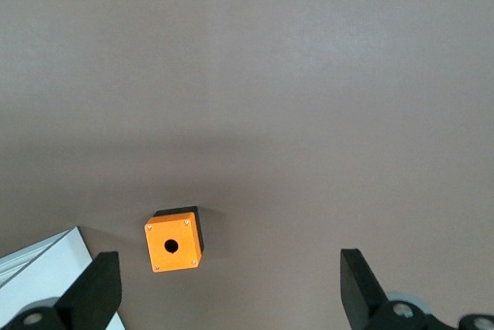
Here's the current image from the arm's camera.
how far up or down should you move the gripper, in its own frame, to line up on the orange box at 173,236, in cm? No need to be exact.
Down by 17 centimeters.
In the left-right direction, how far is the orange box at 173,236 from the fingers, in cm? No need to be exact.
Left by 11 centimeters.
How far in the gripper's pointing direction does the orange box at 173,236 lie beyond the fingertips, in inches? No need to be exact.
16 inches.
